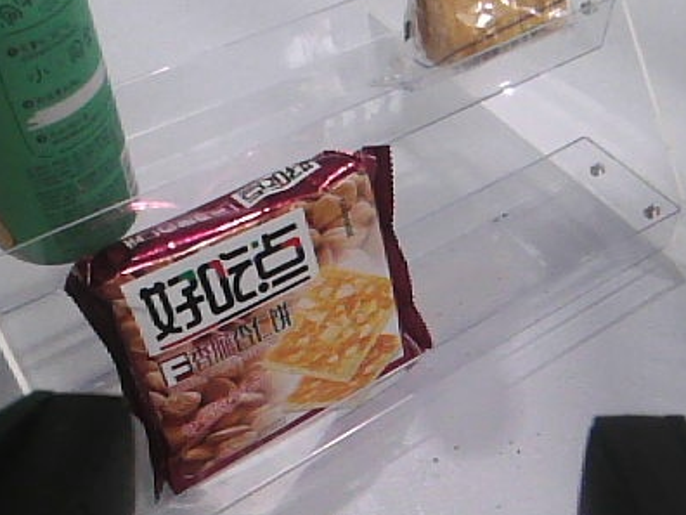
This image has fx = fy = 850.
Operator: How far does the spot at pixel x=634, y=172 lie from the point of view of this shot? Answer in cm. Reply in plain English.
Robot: Approximately 53.9 centimeters.
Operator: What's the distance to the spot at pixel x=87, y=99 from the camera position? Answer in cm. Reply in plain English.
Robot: Estimated at 32.0 centimeters.
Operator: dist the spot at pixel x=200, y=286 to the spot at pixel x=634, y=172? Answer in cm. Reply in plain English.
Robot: Best guess: 32.2 centimeters.
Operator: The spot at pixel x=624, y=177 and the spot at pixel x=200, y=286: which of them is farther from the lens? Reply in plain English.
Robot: It would be the spot at pixel x=624, y=177.
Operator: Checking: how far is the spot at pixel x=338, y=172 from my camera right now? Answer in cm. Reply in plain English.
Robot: Its depth is about 36.2 centimeters.
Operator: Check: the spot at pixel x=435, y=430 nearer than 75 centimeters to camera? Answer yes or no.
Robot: yes
